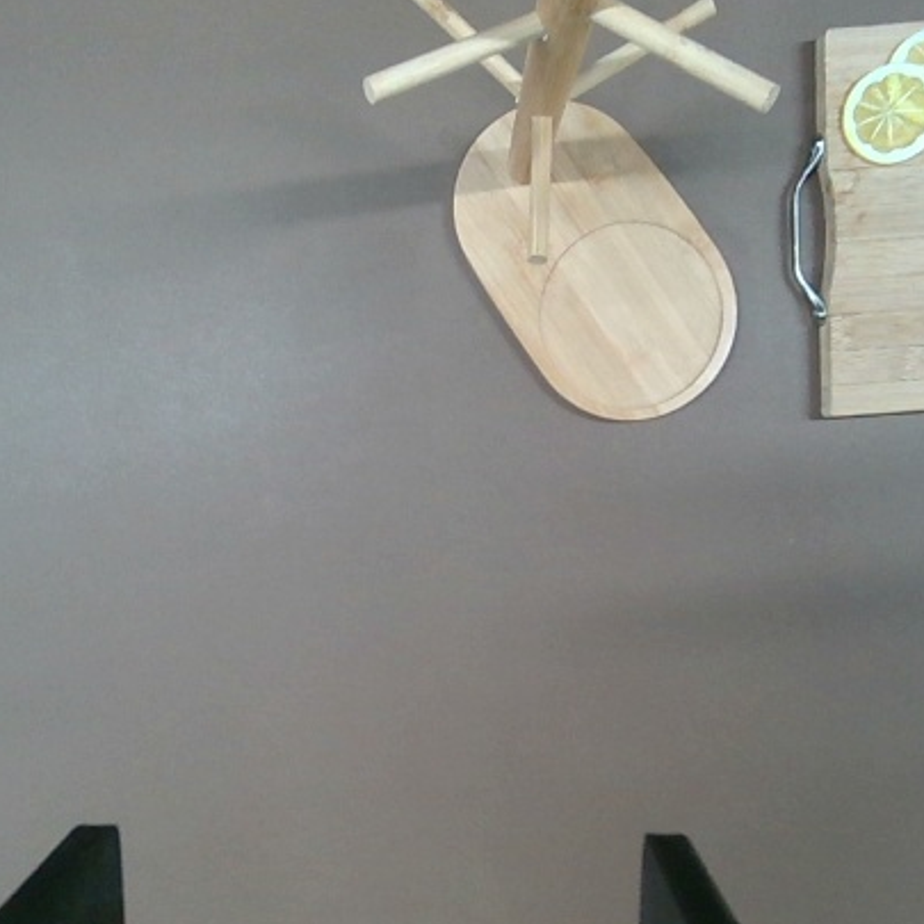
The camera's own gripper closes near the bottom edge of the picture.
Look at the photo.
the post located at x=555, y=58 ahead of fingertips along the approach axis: 9 inches
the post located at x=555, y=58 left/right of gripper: right
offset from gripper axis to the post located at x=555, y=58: right 2 inches / up 10 inches
